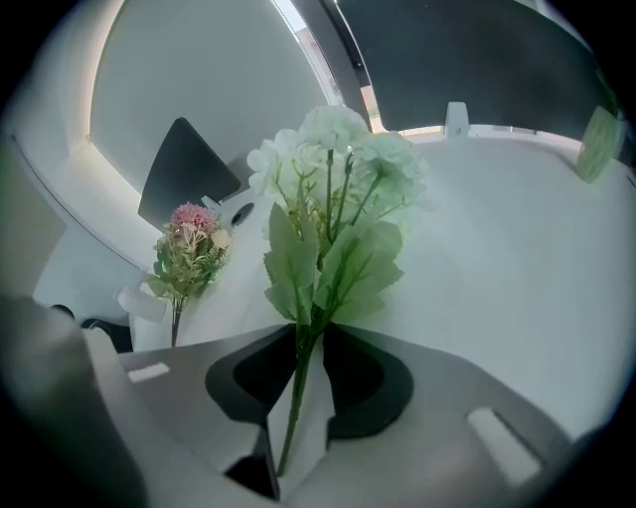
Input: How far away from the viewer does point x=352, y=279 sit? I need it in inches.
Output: 3.7 in
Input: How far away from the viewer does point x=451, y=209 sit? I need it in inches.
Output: 4.3 in
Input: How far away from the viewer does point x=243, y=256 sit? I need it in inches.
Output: 8.1 in
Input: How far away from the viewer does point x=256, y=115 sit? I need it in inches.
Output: 13.0 in
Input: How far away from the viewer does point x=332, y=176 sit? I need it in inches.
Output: 3.9 in
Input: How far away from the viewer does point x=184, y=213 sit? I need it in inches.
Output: 6.9 in
